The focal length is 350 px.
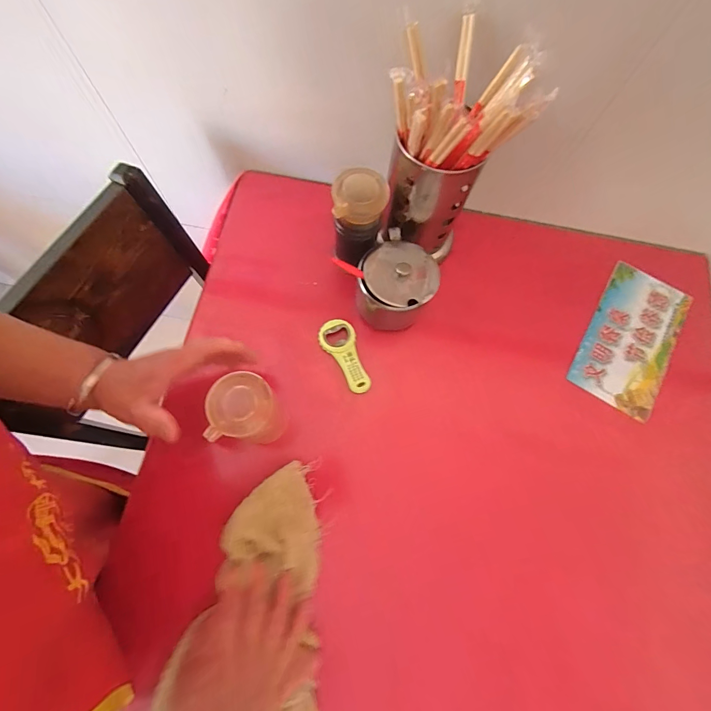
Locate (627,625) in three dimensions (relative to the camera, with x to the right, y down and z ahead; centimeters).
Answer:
(28.6, 28.4, 38.2)

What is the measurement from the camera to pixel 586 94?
1.202 feet

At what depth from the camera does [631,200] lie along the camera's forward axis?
0.484 metres

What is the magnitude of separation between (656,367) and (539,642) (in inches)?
14.35

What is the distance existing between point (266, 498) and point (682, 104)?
594mm

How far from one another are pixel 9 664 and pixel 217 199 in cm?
61.0

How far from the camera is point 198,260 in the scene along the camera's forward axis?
2.037 ft

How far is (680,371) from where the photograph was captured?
0.476 meters

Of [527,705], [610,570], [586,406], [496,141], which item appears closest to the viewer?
[496,141]

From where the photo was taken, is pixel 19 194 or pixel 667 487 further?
pixel 19 194

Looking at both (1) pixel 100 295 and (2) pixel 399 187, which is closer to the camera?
(2) pixel 399 187

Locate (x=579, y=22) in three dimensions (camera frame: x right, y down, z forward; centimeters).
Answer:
(19.6, -29.2, 31.6)

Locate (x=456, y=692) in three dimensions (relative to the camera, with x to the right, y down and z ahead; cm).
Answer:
(10.3, 34.6, 36.8)

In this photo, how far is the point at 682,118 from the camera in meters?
0.378

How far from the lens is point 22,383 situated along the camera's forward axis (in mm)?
297

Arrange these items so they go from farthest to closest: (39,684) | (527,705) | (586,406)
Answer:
(586,406), (527,705), (39,684)

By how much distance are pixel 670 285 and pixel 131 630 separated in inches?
31.35

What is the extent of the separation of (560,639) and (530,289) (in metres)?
0.415

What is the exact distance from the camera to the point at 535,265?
0.517m

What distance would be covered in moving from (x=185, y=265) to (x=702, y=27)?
0.658m

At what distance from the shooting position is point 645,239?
53.3cm

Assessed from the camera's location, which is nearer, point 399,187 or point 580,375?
point 399,187

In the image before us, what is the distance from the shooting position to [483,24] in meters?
0.325
